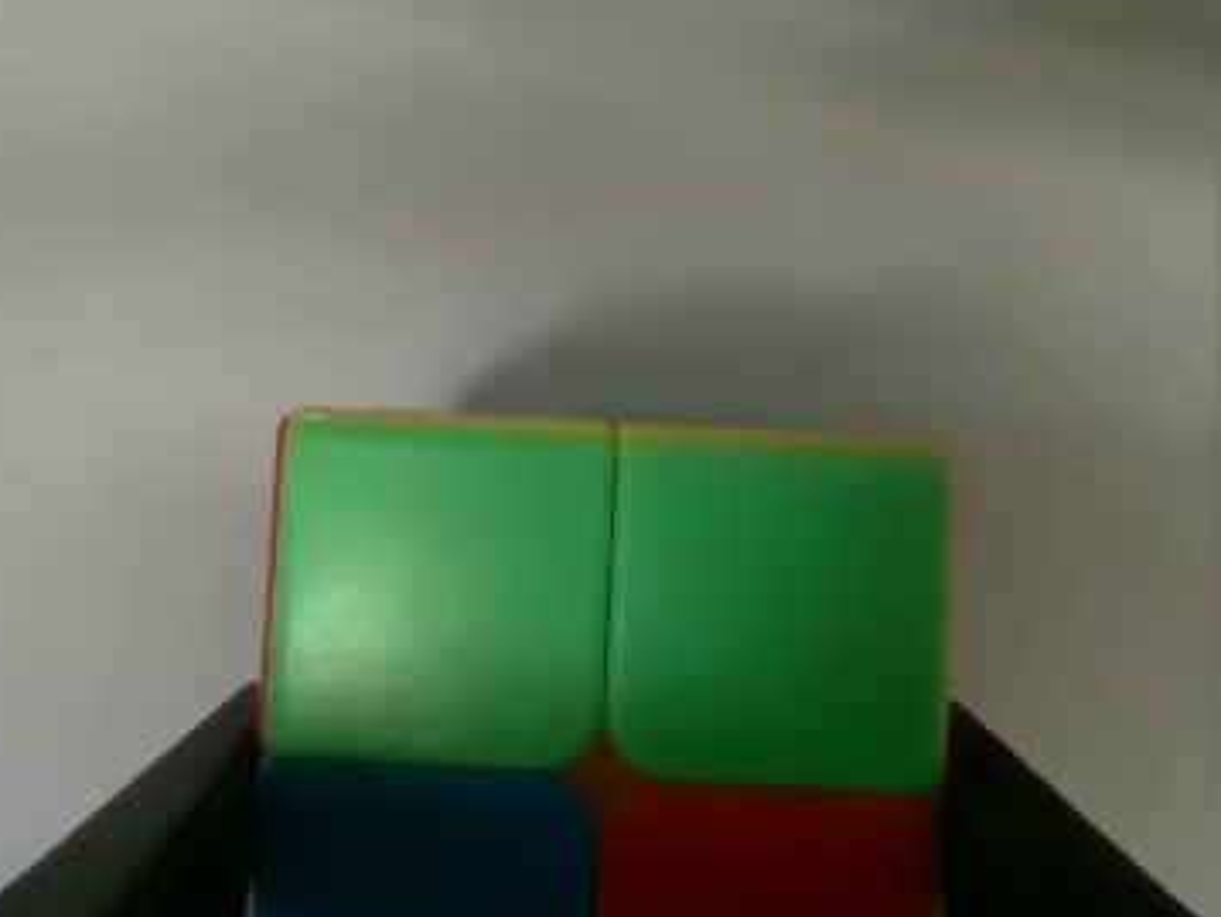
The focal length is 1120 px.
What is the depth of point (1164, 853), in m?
0.150
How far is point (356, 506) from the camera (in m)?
0.088
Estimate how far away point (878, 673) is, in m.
0.085
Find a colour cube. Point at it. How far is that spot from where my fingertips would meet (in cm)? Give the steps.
Where the fingertips would meet: at (601, 715), depth ≈ 9.9 cm
Colour cube: at (608, 622), depth ≈ 8.7 cm
Forward = object depth - fingertip depth = 8.7 - 9.9 = -1.2 cm
Right of the fingertips ≈ 0.1 cm
Down from the fingertips ≈ -1.1 cm
Straight-line distance = √(forward² + right² + down²) = √((-1.2)² + 0.1² + (-1.1)²) = 1.6 cm
